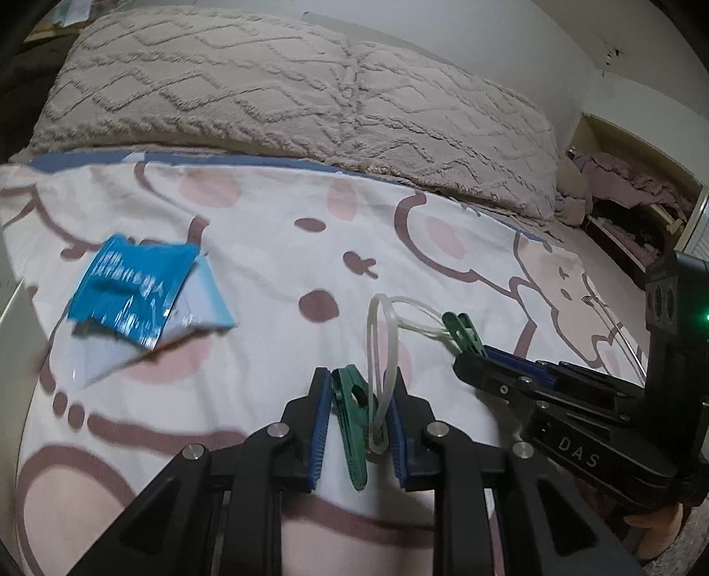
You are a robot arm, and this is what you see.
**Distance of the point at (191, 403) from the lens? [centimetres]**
9.7 centimetres.

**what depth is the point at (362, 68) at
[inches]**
19.0 inches.

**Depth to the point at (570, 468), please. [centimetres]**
6.6 centimetres.

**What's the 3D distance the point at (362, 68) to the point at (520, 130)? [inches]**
17.4 inches.

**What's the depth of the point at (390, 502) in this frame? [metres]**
0.088 metres.

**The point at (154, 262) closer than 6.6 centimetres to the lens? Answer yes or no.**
No.

